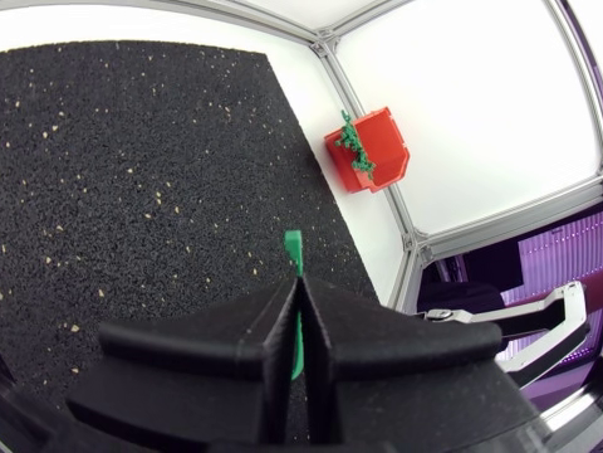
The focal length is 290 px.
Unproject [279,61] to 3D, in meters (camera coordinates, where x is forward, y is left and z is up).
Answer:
(0.527, 0.046, 0.347)

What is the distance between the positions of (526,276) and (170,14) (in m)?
3.264

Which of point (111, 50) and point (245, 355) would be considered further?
point (111, 50)

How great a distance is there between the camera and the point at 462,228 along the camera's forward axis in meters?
0.773

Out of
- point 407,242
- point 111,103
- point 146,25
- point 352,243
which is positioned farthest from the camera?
point 407,242

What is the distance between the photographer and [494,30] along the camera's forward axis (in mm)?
509

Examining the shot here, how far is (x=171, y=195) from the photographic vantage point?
0.247m

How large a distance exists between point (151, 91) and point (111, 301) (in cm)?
21.3

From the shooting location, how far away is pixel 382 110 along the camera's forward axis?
605 mm

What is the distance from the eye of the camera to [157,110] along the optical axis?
0.251 meters

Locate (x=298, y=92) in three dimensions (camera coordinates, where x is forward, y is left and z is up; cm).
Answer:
(55.0, 0.6, 27.9)

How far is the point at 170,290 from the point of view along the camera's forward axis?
222 mm

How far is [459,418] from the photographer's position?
1.12 inches

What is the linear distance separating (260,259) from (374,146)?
0.490 metres

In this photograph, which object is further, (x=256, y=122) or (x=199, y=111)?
(x=256, y=122)

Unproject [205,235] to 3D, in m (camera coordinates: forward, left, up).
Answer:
(0.268, 0.094, -0.010)

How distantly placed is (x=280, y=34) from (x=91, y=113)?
53.3cm

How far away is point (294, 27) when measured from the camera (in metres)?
0.568

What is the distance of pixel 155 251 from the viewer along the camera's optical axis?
0.220 meters

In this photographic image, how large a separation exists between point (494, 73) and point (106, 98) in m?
0.861

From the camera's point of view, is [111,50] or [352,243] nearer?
[111,50]

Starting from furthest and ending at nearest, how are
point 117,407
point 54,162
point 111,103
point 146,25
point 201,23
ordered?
point 201,23, point 146,25, point 111,103, point 54,162, point 117,407

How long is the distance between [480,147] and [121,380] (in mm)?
876
